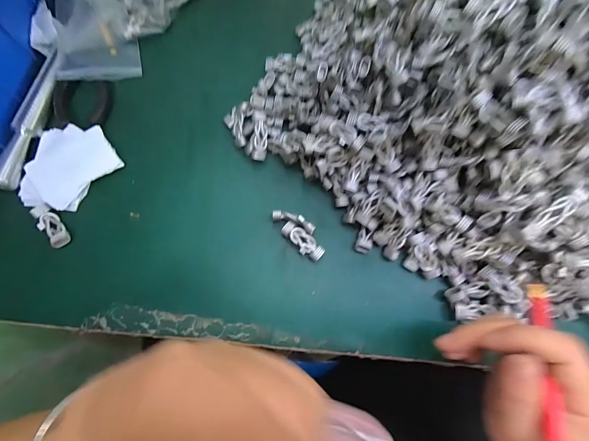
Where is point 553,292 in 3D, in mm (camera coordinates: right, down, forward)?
(217, 60, 243)

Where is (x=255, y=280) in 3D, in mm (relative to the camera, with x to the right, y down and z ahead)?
(-37, 57, 276)

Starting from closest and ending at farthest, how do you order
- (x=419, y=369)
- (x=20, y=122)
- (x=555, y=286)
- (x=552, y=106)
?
(x=552, y=106)
(x=555, y=286)
(x=20, y=122)
(x=419, y=369)

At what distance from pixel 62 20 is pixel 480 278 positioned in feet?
1.658

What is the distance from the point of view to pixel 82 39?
31.9 centimetres

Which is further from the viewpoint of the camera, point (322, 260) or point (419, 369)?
point (419, 369)

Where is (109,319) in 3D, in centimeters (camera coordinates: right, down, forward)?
(-16.6, 8.9, 25.9)

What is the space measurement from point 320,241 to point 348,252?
3.0cm

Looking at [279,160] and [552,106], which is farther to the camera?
[279,160]

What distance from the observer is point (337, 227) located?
0.291 m

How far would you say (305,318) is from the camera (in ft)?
0.878

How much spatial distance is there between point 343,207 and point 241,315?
0.471 ft

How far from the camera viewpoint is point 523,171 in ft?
0.722

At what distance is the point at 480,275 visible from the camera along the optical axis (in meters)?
0.264

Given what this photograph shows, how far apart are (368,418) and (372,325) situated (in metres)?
0.141

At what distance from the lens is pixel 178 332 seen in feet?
0.846

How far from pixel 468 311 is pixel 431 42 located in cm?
24.2

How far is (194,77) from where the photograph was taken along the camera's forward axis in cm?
32.7

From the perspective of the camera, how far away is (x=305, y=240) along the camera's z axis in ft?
0.909

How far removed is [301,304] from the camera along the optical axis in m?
0.271

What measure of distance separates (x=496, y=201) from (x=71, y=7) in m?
0.472

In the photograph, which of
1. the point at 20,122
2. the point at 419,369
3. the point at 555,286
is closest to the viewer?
the point at 555,286
